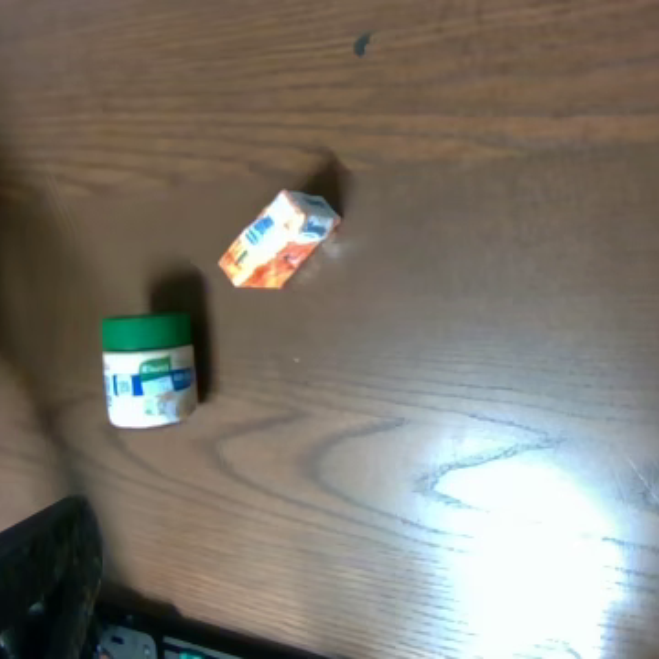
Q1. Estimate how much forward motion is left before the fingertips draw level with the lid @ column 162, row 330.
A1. 33.6 cm

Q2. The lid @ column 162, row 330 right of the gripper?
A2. no

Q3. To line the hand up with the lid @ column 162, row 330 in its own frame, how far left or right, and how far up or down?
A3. 17.5 cm to the left, 11.8 cm down

